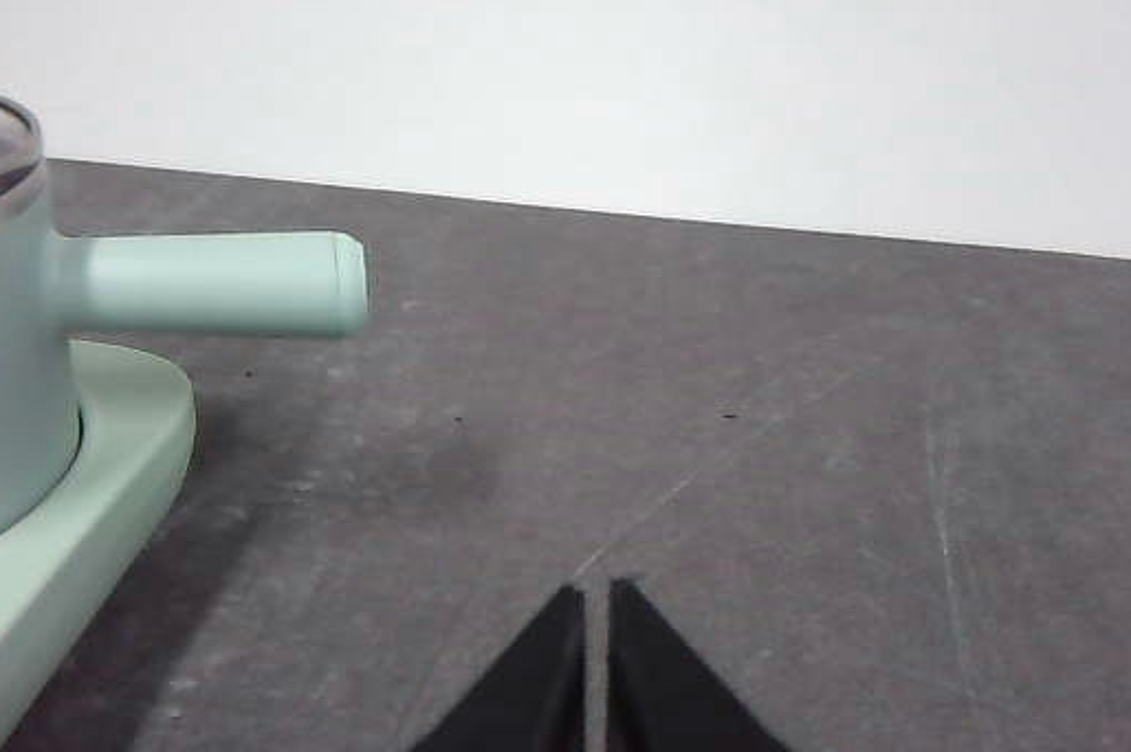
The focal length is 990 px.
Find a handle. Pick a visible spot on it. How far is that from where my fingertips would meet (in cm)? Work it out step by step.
Where the fingertips would meet: pixel (599, 617), depth ≈ 12.3 cm
Handle: pixel (234, 282), depth ≈ 28.1 cm
Ahead = object depth - fingertip depth = 28.1 - 12.3 = 15.8 cm
Right of the fingertips ≈ -10.2 cm
Down from the fingertips ≈ -5.7 cm
Distance = √(ahead² + right² + down²) = √(15.8² + (-10.2)² + (-5.7)²) = 19.7 cm
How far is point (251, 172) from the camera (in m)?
0.73
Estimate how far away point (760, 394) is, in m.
0.49
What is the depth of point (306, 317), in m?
0.29
